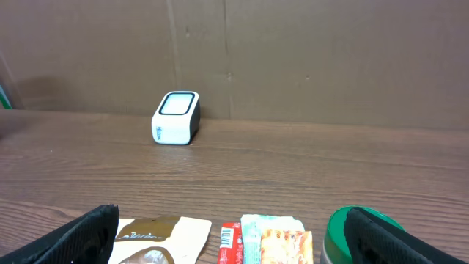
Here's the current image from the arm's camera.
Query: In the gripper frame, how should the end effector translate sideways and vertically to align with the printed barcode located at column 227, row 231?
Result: 0.007 meters left, then 0.172 meters down
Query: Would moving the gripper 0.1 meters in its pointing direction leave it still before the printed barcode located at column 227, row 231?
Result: yes
